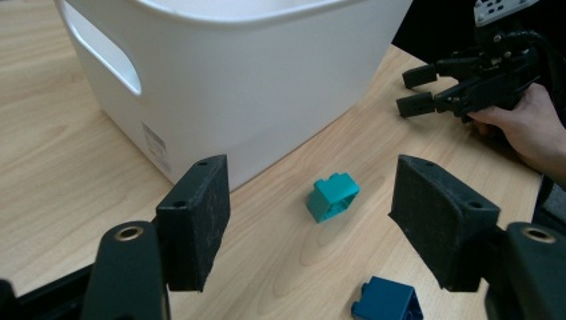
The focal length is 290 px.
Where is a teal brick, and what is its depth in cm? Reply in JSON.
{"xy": [331, 196], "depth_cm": 21.7}
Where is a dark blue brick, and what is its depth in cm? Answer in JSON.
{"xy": [387, 302], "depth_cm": 18.2}
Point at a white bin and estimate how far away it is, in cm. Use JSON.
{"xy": [254, 80], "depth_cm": 14.8}
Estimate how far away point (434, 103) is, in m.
0.32
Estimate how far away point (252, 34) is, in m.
0.12
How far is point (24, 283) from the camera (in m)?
0.17
